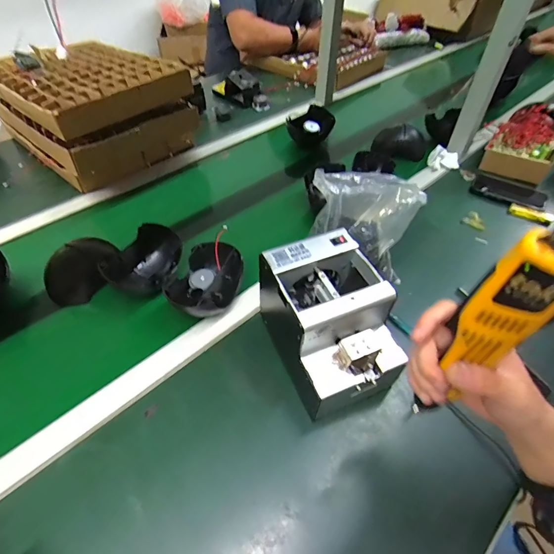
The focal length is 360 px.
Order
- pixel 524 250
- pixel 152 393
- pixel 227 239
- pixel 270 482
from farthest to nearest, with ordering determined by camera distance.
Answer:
pixel 227 239 > pixel 152 393 > pixel 270 482 > pixel 524 250

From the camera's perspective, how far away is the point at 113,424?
1.496 feet

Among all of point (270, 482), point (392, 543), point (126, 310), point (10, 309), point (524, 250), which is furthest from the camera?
point (126, 310)

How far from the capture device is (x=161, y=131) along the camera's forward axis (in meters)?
0.776

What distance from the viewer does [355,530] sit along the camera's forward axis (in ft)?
1.258

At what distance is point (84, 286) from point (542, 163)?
971mm

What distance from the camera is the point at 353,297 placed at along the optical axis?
0.410m

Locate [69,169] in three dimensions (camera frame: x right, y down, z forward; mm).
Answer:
(-428, -221, 735)

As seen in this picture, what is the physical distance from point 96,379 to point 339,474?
492 millimetres

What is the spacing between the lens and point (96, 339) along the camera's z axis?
2.252ft

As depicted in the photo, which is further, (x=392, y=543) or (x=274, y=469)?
(x=274, y=469)

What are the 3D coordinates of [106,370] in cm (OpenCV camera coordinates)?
(-33.1, 18.1, 69.1)

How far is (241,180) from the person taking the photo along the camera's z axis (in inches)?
39.91

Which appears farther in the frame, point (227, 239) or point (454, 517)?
point (227, 239)

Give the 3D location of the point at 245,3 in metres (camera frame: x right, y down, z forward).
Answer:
(-0.112, -0.963, 1.254)

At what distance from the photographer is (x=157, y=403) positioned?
18.66 inches

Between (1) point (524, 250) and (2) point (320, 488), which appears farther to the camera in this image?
(2) point (320, 488)

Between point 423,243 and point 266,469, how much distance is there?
53.6 centimetres

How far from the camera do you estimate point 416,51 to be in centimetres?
162.0

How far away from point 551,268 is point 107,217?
2.984 ft

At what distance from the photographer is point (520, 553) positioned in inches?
19.86

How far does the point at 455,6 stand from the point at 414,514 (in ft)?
6.084

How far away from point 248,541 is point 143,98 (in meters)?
0.785
